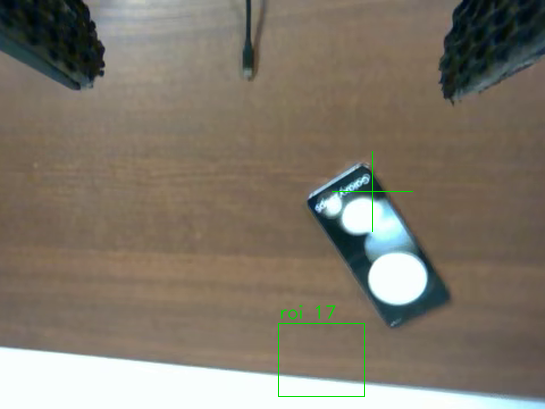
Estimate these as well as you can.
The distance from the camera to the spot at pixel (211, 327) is 43.2 centimetres.
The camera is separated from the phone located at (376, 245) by 37.1 centimetres.
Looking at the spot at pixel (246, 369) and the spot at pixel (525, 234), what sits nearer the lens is the spot at pixel (525, 234).
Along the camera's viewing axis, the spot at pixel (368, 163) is 36.0 centimetres out.
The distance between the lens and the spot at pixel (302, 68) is 34.8 centimetres.
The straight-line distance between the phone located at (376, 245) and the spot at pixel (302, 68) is 18.7 centimetres.
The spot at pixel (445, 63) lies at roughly 9.5 centimetres from the camera.
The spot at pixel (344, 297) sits 39.7 centimetres from the camera.
